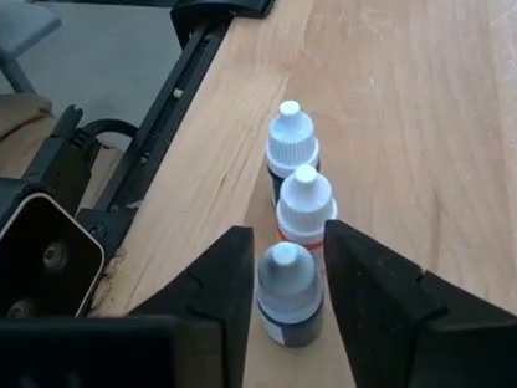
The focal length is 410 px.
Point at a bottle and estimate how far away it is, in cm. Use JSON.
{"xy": [293, 147], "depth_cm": 12.4}
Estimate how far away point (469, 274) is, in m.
0.132
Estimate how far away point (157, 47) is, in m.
1.675
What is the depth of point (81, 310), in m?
0.132
